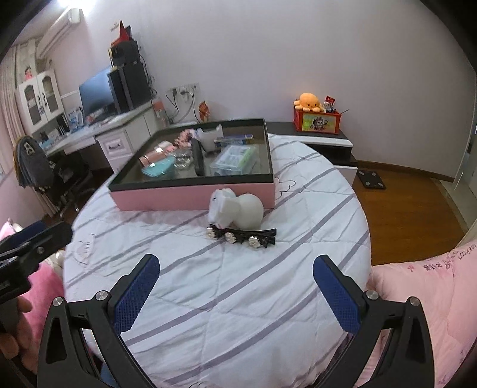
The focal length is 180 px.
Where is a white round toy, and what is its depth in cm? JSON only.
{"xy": [244, 210], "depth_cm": 22.4}
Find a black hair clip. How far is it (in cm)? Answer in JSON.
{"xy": [257, 239], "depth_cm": 21.6}
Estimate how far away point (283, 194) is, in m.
0.283
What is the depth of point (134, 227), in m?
0.265
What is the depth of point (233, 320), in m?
0.158
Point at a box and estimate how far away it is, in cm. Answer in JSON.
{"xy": [325, 123], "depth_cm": 110.5}
